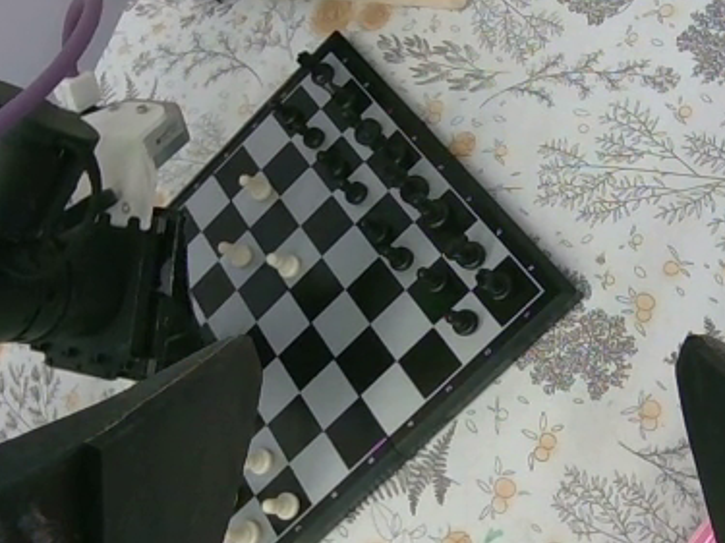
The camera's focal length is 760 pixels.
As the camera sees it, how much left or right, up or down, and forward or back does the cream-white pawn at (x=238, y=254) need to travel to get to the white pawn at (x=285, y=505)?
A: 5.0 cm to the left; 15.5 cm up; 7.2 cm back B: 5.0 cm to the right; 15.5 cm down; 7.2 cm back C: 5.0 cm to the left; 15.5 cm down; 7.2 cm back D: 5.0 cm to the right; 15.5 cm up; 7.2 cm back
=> B
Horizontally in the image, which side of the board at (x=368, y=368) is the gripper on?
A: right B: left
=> A
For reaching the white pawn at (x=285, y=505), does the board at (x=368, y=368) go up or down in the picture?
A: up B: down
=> B
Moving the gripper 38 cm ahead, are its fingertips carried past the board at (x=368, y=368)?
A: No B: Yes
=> B
